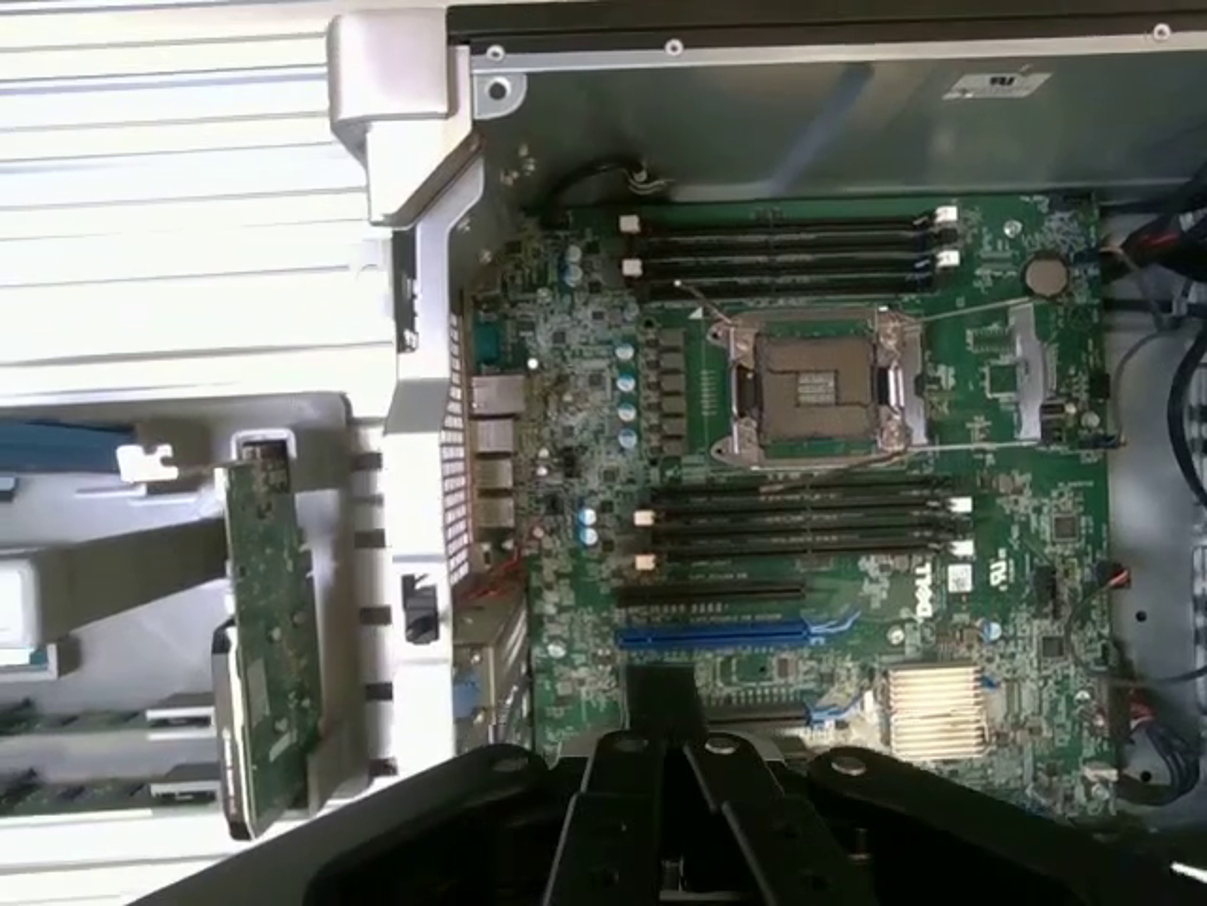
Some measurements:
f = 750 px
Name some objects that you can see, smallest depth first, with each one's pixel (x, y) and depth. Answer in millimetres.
black cable: [1175, 406], 315 mm
green circuit board card: [266, 661], 317 mm
black cable: [640, 182], 330 mm
black cable: [1183, 257], 349 mm
black cable: [1196, 310], 351 mm
blue expansion slot: [794, 633], 353 mm
silver heatsink: [936, 712], 354 mm
green circuit board card: [193, 780], 356 mm
green computer motherboard: [842, 465], 356 mm
silver CPU socket: [830, 387], 356 mm
black cable: [1179, 778], 357 mm
black cable: [1138, 206], 357 mm

